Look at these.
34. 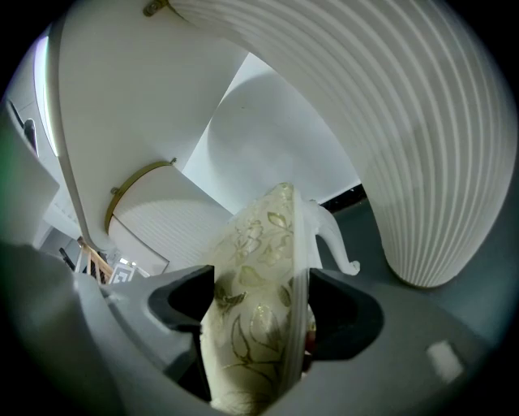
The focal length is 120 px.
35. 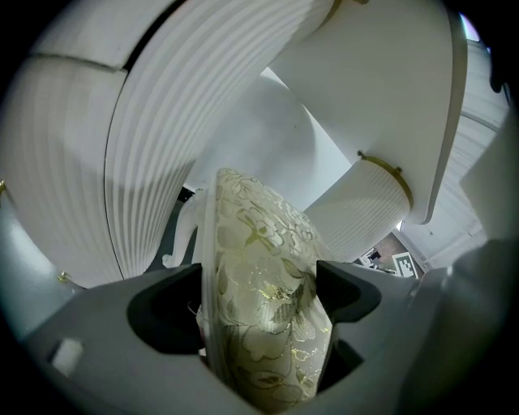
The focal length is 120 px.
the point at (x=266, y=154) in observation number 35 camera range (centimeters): 52.6
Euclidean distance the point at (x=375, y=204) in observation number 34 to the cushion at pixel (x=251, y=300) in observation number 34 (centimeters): 48.2
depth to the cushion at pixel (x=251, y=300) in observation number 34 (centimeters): 6.9
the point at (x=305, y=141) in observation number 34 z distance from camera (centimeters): 41.6
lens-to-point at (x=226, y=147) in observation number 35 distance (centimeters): 48.2
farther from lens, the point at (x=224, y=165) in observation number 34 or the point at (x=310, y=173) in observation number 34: point at (x=224, y=165) in observation number 34
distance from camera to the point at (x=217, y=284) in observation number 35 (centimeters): 7.9
